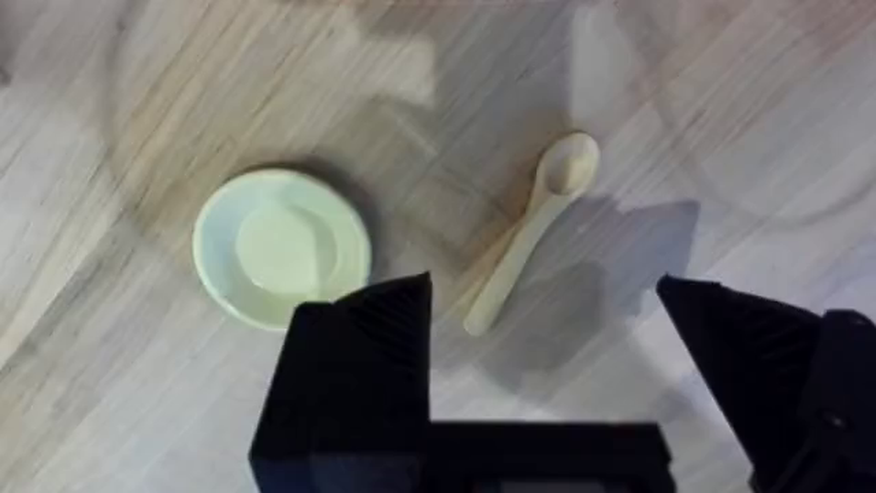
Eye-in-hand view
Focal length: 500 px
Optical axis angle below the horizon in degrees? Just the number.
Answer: 68
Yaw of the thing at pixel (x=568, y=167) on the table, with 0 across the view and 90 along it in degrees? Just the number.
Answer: 68
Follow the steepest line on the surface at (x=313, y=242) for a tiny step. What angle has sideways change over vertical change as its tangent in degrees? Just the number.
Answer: 88
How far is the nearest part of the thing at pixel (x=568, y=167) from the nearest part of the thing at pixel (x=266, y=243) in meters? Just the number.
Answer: 0.055
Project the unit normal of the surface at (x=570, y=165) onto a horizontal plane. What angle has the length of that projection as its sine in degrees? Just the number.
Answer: 4
